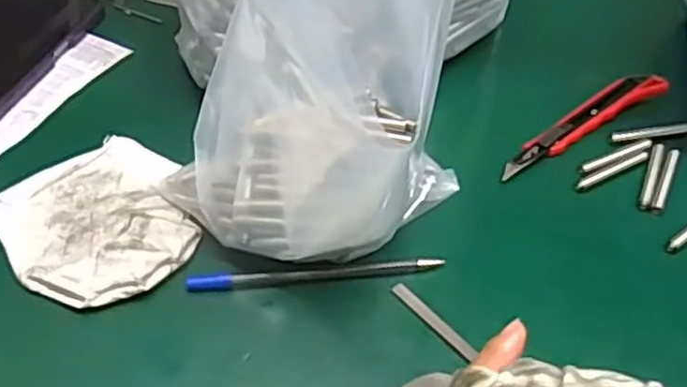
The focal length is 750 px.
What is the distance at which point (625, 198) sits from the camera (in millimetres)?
469

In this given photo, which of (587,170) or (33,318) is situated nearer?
(33,318)

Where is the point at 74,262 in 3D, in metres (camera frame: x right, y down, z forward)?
(-0.147, 0.038, 0.415)

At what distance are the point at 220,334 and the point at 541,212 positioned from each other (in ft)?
0.687

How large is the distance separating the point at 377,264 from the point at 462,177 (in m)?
0.094

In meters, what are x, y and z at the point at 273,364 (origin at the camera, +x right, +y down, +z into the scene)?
(-0.036, 0.088, 0.389)

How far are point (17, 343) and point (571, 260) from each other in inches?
12.17

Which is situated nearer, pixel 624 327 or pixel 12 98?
pixel 624 327

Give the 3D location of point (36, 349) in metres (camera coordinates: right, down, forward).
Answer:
(-0.158, 0.080, 0.391)

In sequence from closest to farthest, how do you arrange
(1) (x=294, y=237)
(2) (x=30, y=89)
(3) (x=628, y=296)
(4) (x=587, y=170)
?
1. (1) (x=294, y=237)
2. (3) (x=628, y=296)
3. (4) (x=587, y=170)
4. (2) (x=30, y=89)

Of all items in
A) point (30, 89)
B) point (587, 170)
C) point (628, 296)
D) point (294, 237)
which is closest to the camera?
point (294, 237)

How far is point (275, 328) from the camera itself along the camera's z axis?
0.404 meters

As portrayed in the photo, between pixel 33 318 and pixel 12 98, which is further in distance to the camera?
pixel 12 98

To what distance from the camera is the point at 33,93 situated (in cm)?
53.0

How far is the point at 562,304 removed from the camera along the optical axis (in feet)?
1.370

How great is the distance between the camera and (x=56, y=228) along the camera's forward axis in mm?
439

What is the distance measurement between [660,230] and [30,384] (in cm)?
36.3

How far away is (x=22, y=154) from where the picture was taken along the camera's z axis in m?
0.492

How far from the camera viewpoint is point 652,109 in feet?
1.708

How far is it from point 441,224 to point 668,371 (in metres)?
0.148

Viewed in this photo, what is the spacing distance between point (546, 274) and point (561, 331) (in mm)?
40

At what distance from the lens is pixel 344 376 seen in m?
0.385

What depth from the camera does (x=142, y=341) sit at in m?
0.395
